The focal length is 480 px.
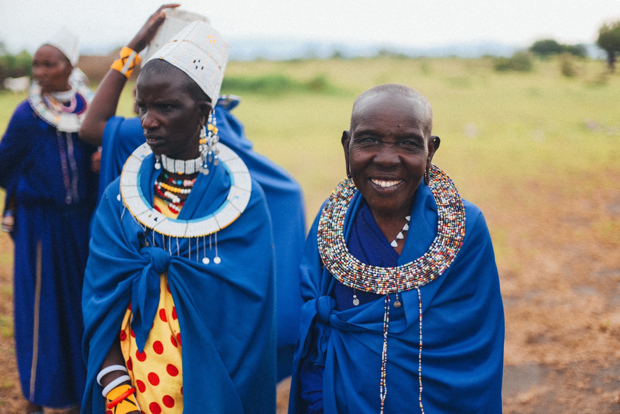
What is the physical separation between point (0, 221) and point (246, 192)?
5862 mm

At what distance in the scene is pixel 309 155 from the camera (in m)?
12.3

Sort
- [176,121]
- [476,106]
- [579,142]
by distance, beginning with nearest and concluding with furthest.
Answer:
[176,121]
[579,142]
[476,106]

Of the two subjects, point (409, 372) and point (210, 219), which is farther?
point (210, 219)

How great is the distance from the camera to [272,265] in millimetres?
2396

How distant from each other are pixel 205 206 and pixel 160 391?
0.85 metres

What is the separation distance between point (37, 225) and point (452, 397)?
2.94m

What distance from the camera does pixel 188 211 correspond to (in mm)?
2215

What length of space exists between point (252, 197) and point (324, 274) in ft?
1.92

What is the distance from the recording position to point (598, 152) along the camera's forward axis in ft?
36.8

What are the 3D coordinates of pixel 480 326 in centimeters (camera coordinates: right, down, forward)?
(65, 45, 183)

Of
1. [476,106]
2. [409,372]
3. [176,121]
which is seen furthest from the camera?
[476,106]

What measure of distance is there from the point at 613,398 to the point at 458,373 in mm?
2344

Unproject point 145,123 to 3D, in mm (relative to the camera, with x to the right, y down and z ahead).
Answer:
(-713, -363, 2092)

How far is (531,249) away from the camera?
658 centimetres

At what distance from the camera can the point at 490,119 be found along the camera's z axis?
15.9 meters

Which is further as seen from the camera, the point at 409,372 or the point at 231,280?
the point at 231,280

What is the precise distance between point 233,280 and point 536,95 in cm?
1789

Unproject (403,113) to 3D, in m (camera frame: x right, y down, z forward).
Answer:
(0.33, -0.33, 1.71)

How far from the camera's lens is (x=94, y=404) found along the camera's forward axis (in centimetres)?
220

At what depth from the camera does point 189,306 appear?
215 centimetres

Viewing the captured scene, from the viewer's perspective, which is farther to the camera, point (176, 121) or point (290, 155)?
point (290, 155)

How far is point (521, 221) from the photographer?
7.64m
